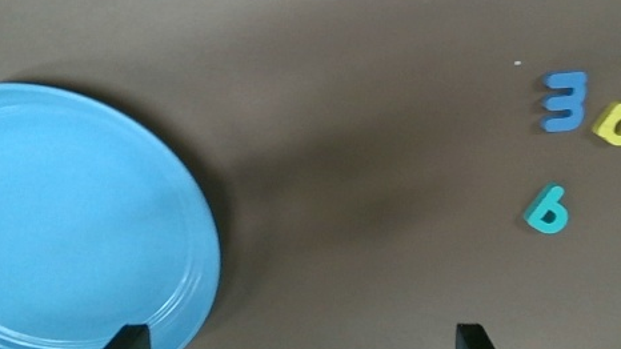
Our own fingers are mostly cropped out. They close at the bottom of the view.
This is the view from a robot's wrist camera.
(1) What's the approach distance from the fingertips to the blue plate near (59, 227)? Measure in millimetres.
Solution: about 138 mm
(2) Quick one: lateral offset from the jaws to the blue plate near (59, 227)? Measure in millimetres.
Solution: 154 mm to the left
